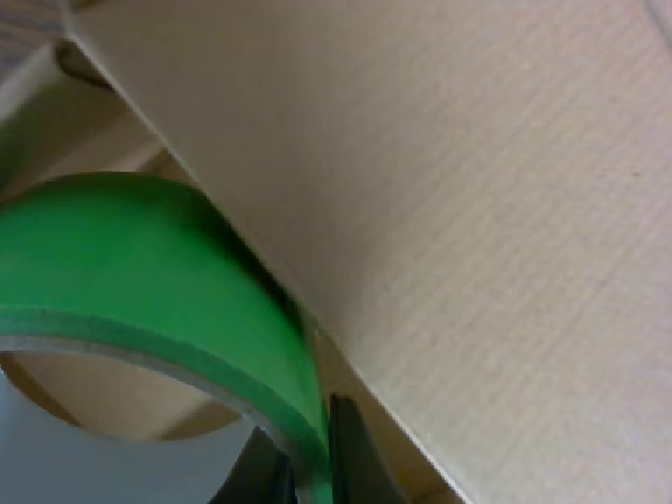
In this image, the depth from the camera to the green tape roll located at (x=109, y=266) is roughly 74 mm.
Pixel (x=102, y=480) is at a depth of 121 mm.
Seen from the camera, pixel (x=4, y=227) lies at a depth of 82 mm.
